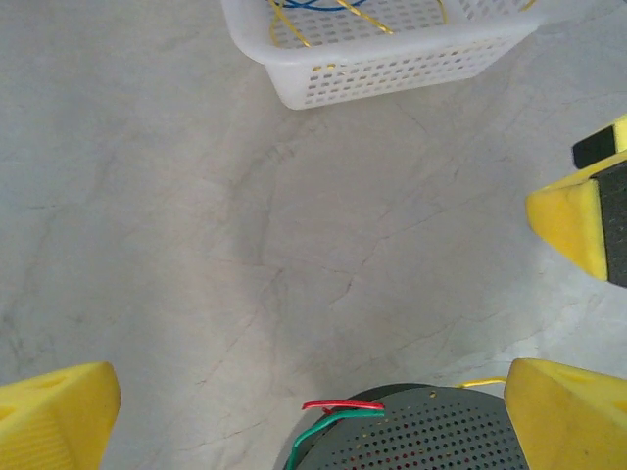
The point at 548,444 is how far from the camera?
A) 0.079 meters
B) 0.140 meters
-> A
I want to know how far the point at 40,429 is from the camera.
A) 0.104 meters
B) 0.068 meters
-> B
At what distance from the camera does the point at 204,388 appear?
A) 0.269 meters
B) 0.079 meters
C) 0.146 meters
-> A
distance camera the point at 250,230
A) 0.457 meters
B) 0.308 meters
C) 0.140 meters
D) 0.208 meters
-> B
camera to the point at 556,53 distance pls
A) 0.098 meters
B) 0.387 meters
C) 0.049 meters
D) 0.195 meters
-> B
